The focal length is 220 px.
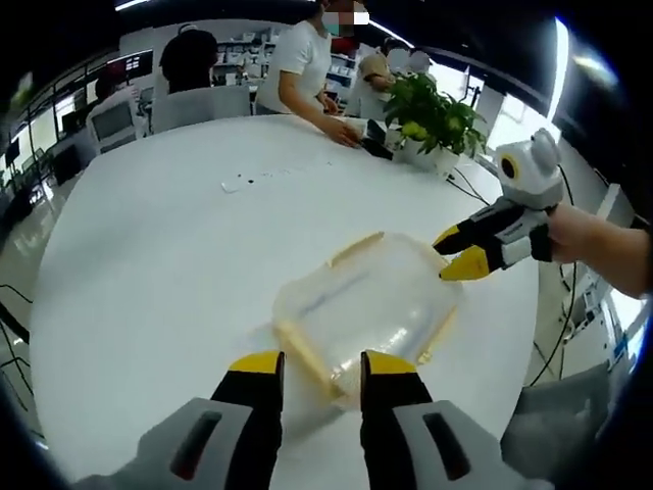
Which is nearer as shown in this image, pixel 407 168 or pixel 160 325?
pixel 160 325

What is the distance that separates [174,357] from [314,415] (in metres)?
0.140

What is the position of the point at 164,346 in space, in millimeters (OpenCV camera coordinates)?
(-156, 92, 155)

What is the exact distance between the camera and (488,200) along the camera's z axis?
66.5cm

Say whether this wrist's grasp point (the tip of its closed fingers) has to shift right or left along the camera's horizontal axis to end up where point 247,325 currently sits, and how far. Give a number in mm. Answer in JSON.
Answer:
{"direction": "left", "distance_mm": 72}

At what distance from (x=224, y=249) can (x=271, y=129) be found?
56.9 cm

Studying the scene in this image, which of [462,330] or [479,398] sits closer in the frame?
[479,398]

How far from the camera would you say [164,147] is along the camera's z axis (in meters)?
0.456

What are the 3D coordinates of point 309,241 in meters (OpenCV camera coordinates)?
(-0.018, -0.016, 0.294)

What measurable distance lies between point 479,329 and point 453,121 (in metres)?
0.576

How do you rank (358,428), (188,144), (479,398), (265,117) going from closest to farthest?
(358,428)
(479,398)
(188,144)
(265,117)

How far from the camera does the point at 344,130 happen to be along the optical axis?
614mm

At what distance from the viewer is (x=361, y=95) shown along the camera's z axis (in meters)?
1.116

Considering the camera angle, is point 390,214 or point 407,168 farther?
point 407,168

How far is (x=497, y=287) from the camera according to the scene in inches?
12.40

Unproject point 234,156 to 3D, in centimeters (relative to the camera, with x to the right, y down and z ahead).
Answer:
(-21.0, -22.7, 44.3)

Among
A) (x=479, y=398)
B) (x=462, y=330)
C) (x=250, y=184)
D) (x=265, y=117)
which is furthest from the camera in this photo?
(x=265, y=117)

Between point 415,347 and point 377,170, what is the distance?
0.453 metres

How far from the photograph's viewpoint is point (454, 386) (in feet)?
0.592

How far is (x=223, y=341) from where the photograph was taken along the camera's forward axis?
179 millimetres

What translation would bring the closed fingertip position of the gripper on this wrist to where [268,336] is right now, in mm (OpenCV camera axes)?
(-50, 30, 70)

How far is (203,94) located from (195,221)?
78.3 cm

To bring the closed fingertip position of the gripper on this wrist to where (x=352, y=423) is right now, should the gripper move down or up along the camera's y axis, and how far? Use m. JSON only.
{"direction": "down", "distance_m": 0.102}

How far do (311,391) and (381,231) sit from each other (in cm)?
26.1

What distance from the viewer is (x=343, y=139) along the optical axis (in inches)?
24.35

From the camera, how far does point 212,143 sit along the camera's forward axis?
492 millimetres

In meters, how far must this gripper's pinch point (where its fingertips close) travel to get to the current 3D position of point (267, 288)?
0.122
